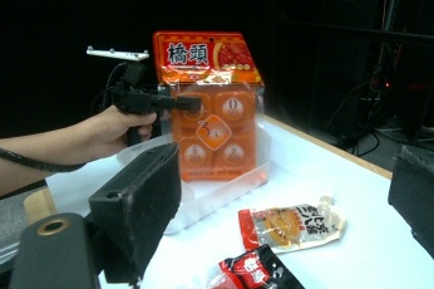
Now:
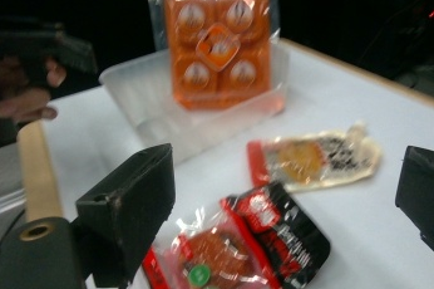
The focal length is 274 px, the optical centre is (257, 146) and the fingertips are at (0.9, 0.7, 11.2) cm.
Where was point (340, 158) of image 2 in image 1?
[315, 223]
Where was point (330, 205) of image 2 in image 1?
[308, 264]
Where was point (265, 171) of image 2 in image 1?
[254, 237]
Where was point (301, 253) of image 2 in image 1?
out of view
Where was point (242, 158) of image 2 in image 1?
[235, 225]
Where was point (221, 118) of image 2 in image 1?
[216, 191]
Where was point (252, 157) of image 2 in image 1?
[243, 224]
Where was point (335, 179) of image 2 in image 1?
[311, 241]
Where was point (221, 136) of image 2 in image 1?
[216, 205]
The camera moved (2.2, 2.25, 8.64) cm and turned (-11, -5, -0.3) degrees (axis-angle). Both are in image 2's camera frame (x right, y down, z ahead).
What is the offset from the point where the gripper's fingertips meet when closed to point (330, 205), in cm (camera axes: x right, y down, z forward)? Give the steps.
In image 1: (308, 264)
Lens distortion: small
Corrected for the turn = (308, 264) rotated by (11, 5, 0.3) degrees = (329, 208)
Shift in y = 208 - 205 = 3 px, too small to triangulate
Depth by eye ~ 29.2 cm
Right of the camera = (x - centre x) * depth / focal length = (330 - 257) * 29.2 / 274 = 7.8 cm
Down from the camera = (y - centre y) * depth / focal length = (205 - 146) * 29.2 / 274 = 6.3 cm
Offset = (right, down, depth) - fingertips = (7.8, 6.3, 29.2) - (0.9, 0.7, 11.2) = (6.9, 5.6, 18.0) cm
Between the fingers? no
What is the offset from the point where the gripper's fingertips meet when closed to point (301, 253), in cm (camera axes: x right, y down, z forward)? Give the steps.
In image 1: out of view, so can't triangulate
Depth by eye ~ 23.7 cm
Right of the camera = (x - centre x) * depth / focal length = (301 - 257) * 23.7 / 274 = 3.8 cm
Down from the camera = (y - centre y) * depth / focal length = (253 - 146) * 23.7 / 274 = 9.3 cm
Offset = (right, down, depth) - fingertips = (3.8, 9.3, 23.7) - (0.9, 0.7, 11.2) = (2.9, 8.6, 12.5) cm
Between the fingers? no
